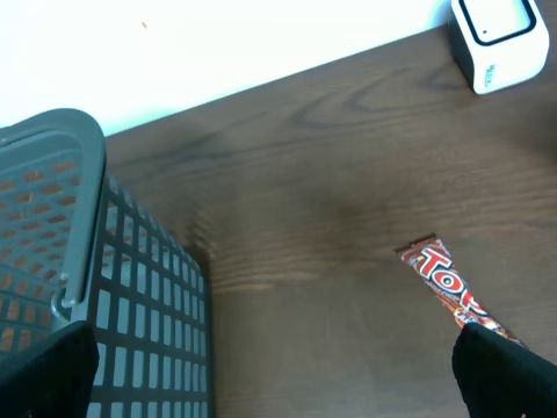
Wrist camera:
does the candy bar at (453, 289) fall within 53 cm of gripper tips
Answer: yes
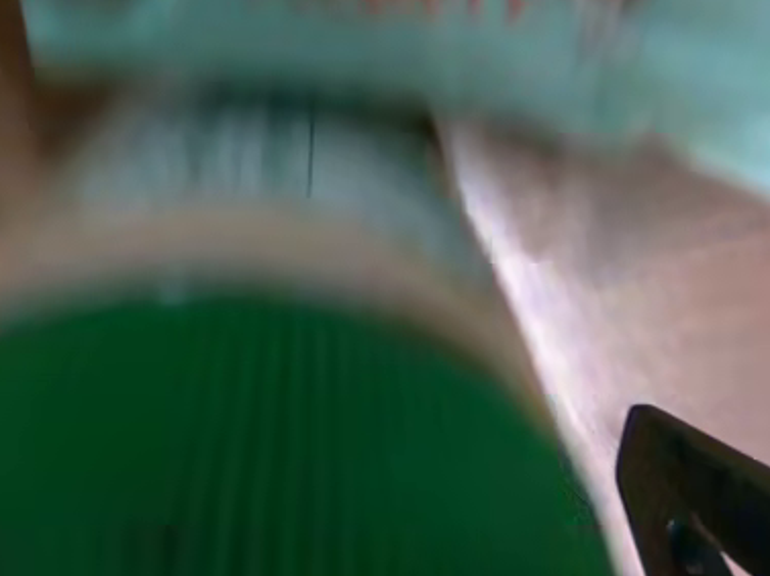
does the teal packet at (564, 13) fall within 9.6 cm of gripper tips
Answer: yes
